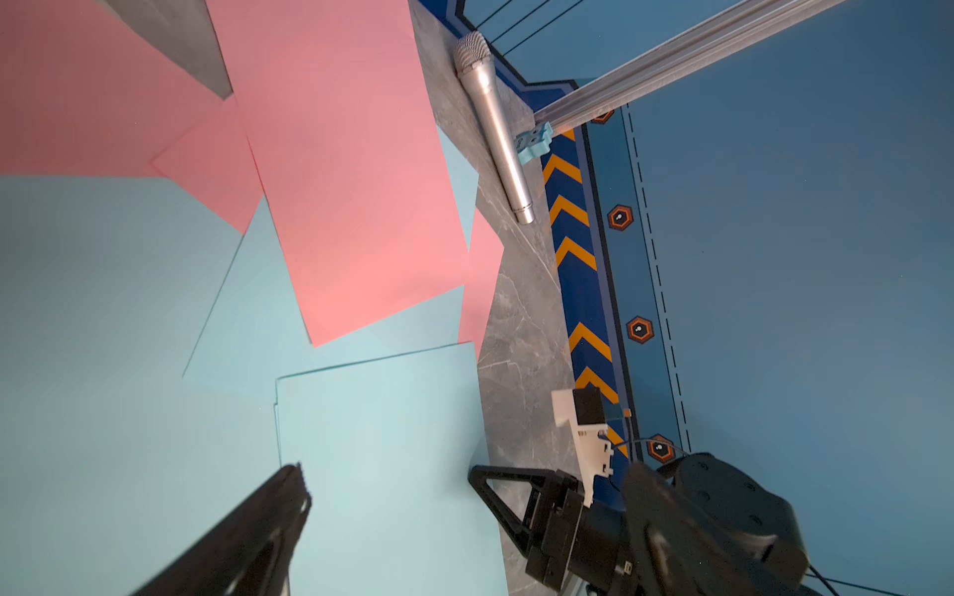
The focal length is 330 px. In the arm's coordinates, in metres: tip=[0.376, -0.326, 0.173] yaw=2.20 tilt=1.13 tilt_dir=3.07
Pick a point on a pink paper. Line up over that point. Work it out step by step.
Pink paper: at (97, 100)
Where the gripper would land: (236, 442)
Error right in the image ≈ -0.087 m
Error up in the image ≈ 0.151 m
Image right, in the arm's axes = (cos(yaw), sin(yaw)) = (cos(2.20), sin(2.20)) = (-0.589, 0.808)
Image up, in the arm's axes = (-sin(yaw), cos(yaw)) = (-0.808, -0.589)
Move = error right * image right + error up * image up = -0.087 * (-0.589, 0.808) + 0.151 * (-0.808, -0.589) = (-0.071, -0.159) m
Goal = tip + move = (0.376, -0.326) + (-0.071, -0.159) = (0.305, -0.485) m
Length of the move = sqrt((-0.071)^2 + (-0.159)^2) = 0.174 m
Already lined up (within 0.02 m)? 0.174 >= 0.02, so no
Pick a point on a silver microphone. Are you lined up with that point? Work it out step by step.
Silver microphone: at (472, 52)
Where the gripper would land: (236, 442)
Error right in the image ≈ 0.166 m
Error up in the image ≈ 0.396 m
Image right, in the arm's axes = (cos(yaw), sin(yaw)) = (cos(2.20), sin(2.20)) = (-0.589, 0.808)
Image up, in the arm's axes = (-sin(yaw), cos(yaw)) = (-0.808, -0.589)
Move = error right * image right + error up * image up = 0.166 * (-0.589, 0.808) + 0.396 * (-0.808, -0.589) = (-0.418, -0.099) m
Goal = tip + move = (0.376, -0.326) + (-0.418, -0.099) = (-0.042, -0.425) m
Length of the move = sqrt((-0.418)^2 + (-0.099)^2) = 0.430 m
Lined up (within 0.02 m)? 0.430 >= 0.02, so no
